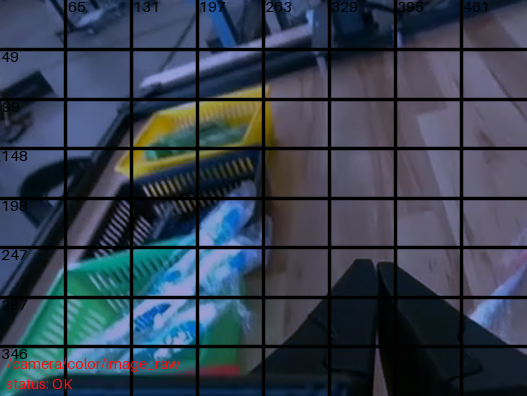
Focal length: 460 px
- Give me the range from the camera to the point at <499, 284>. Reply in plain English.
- Looks like 10.7 inches.
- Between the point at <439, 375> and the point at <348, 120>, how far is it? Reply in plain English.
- Roughly 18.3 inches.
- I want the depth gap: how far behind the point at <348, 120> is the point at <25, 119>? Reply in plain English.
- My estimate is 146.8 inches.
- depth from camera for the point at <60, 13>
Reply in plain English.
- Its depth is about 207.1 inches.
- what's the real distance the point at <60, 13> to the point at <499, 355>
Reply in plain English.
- 234.8 inches
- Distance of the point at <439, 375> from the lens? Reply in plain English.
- The point at <439, 375> sits about 2.3 inches away.
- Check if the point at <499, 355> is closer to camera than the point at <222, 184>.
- yes
